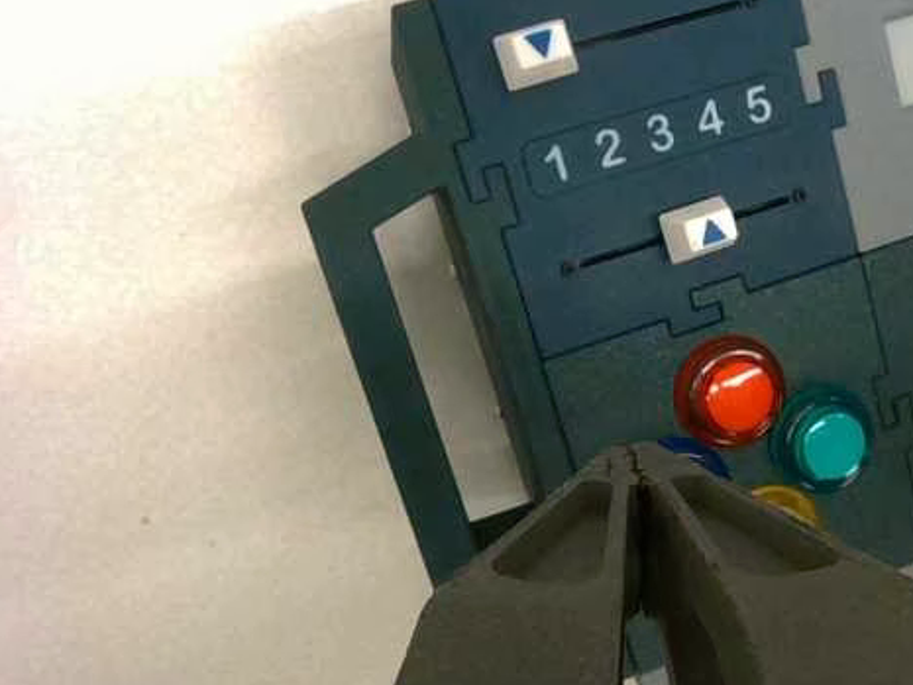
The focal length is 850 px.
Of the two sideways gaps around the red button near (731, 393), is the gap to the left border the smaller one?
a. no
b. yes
a. no
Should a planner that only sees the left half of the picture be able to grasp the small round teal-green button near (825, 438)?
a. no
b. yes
a. no
